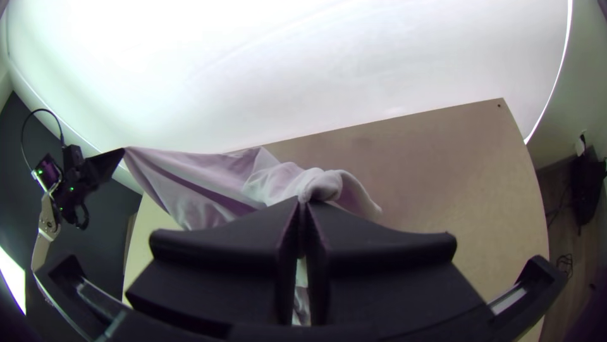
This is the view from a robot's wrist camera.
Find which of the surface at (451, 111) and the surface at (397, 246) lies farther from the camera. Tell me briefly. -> the surface at (451, 111)
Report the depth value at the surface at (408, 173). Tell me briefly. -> About 31.8 cm.
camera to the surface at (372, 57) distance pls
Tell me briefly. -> Roughly 33.5 cm.
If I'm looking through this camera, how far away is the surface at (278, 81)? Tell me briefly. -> Somewhere near 40.3 cm.
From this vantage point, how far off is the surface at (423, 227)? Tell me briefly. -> Somewhere near 26.3 cm.
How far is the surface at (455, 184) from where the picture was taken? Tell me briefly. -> The depth is 26.8 cm.
